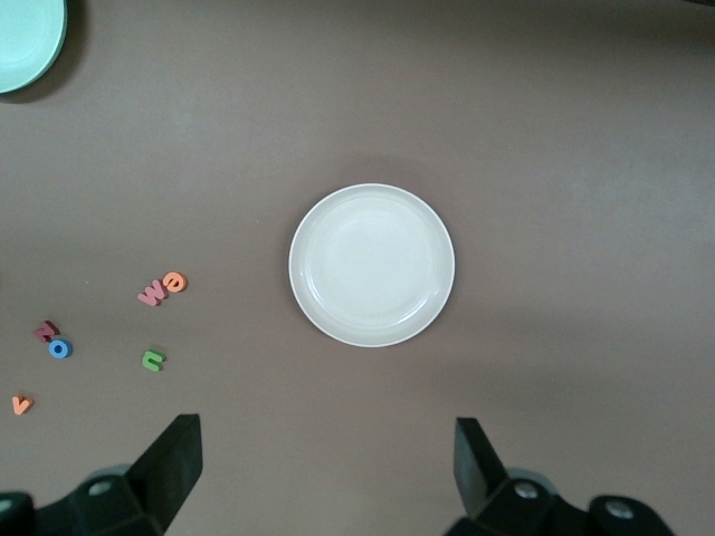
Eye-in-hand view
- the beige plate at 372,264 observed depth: 53.8 cm
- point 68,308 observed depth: 56.4 cm
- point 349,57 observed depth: 50.7 cm
